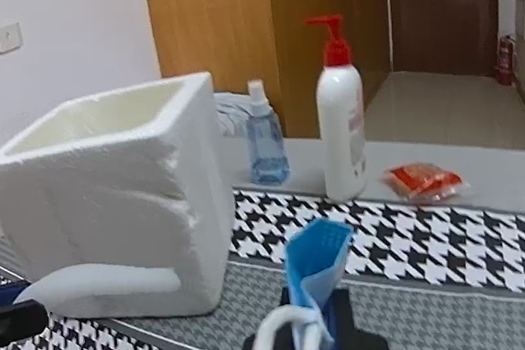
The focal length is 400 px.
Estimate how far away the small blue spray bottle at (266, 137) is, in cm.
50.4
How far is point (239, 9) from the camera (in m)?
1.420
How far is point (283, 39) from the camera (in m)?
1.520
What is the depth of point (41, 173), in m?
0.241
